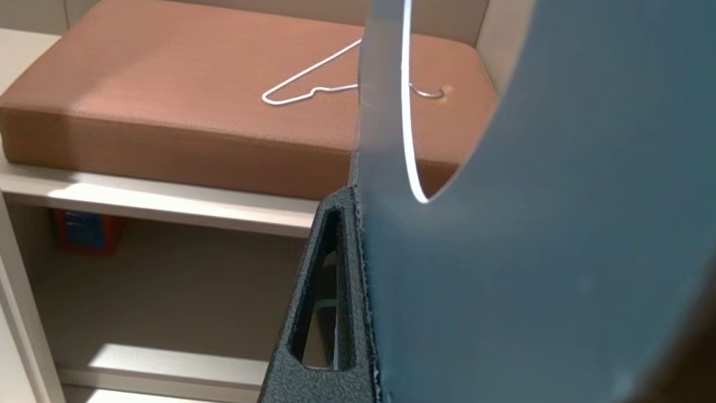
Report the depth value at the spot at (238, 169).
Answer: Approx. 70.3 cm.
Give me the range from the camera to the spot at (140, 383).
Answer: Approx. 89.6 cm.
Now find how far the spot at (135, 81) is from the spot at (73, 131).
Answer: Approx. 11.2 cm.
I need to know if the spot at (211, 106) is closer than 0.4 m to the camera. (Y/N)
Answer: N.
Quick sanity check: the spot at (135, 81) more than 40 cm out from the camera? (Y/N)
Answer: Y.
